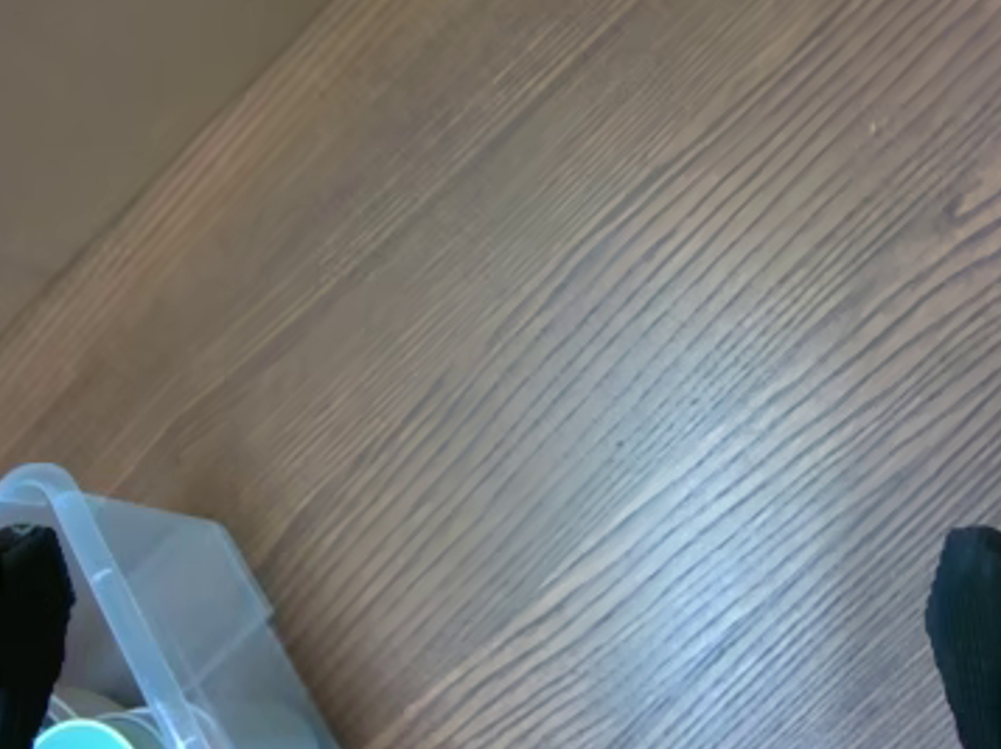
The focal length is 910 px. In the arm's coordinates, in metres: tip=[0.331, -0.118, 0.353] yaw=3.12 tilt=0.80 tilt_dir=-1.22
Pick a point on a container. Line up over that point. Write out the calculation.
Container: at (172, 646)
Spot straight below the gripper: (762, 548)
Error right in the picture ~ -0.237 m
Error up in the picture ~ -0.042 m
Picture right, in the arm's axes = (cos(yaw), sin(yaw)) = (cos(3.12), sin(3.12)) = (-1.000, 0.022)
Picture up, in the arm's axes = (-sin(yaw), cos(yaw)) = (-0.022, -1.000)
Move = error right * picture right + error up * picture up = -0.237 * (-1.000, 0.022) + (-0.042) * (-0.022, -1.000) = (0.238, 0.037) m
Goal = tip + move = (0.331, -0.118) + (0.238, 0.037) = (0.569, -0.081) m
Length of the move = sqrt(0.238**2 + 0.037**2) = 0.241 m
Lined up before the move (within 0.02 m)? 0.241 >= 0.02, so no
